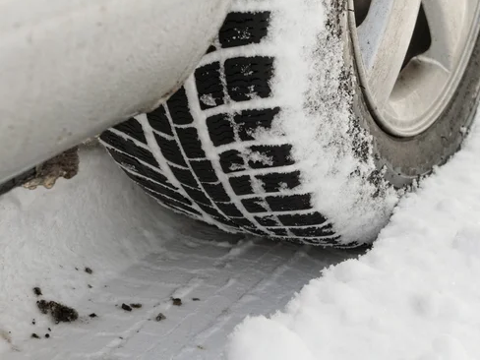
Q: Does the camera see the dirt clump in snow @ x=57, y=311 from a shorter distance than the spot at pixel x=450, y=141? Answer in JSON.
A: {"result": true}
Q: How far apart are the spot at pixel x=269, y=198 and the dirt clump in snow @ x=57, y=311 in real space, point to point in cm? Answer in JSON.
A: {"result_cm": 21.7}
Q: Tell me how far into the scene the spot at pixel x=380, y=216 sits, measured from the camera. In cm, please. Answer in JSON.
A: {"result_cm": 101.7}
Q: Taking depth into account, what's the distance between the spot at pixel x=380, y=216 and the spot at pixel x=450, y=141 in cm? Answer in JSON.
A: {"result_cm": 17.9}
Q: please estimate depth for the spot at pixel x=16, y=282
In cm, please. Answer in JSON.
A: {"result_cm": 97.6}
